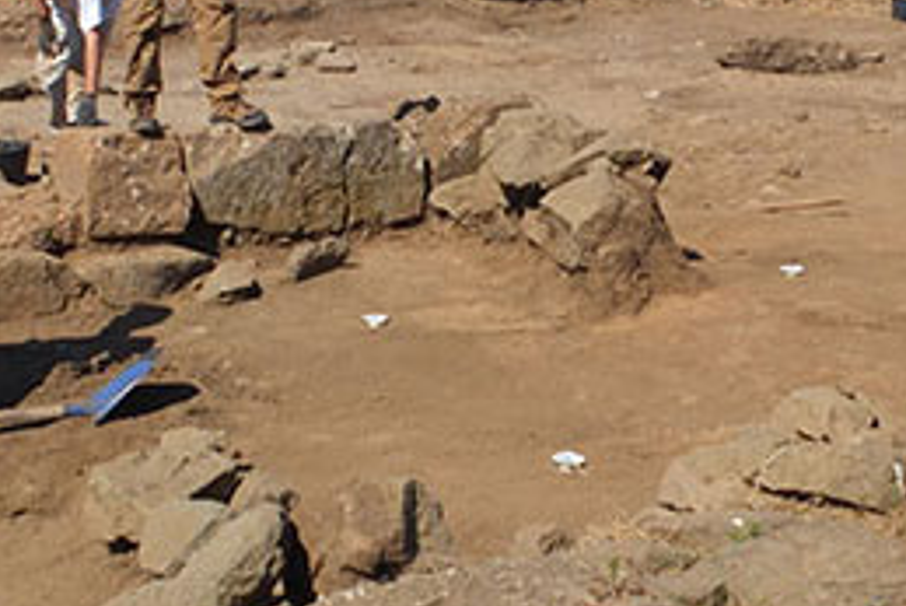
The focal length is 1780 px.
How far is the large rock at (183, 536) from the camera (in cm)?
568.8
